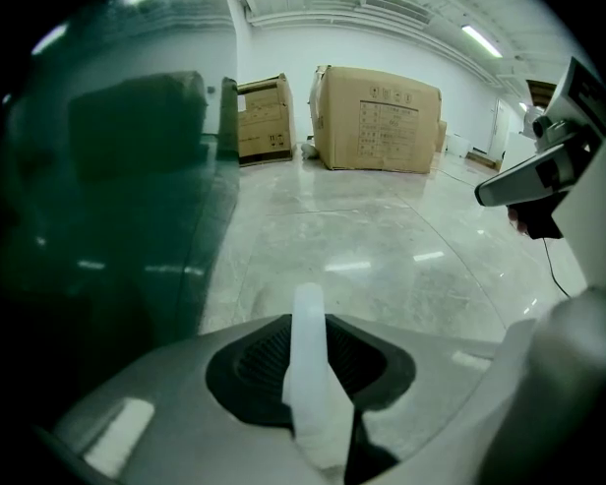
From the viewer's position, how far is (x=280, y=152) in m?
0.875

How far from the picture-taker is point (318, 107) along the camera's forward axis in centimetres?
56.8

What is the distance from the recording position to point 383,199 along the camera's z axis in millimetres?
389

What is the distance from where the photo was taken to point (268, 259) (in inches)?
9.64

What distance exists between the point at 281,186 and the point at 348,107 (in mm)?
417

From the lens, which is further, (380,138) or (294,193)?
(380,138)

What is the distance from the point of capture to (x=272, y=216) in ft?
1.144

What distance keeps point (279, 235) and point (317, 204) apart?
0.152 m

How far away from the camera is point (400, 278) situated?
7.55 inches

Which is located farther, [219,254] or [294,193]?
[294,193]

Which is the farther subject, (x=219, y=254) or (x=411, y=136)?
(x=411, y=136)

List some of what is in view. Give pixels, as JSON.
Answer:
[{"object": "dark green bathtub", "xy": [108, 194]}, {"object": "white translucent handle", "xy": [307, 366]}]

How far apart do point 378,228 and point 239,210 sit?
0.357 metres

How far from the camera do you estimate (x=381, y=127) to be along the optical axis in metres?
0.485

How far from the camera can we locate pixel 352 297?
18.0 centimetres

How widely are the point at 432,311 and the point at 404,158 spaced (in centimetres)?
70.9

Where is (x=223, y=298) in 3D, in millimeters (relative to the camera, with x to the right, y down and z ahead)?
(-113, 80, 190)

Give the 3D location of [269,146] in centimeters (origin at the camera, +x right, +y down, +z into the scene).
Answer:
(-21.9, -61.7, 84.4)
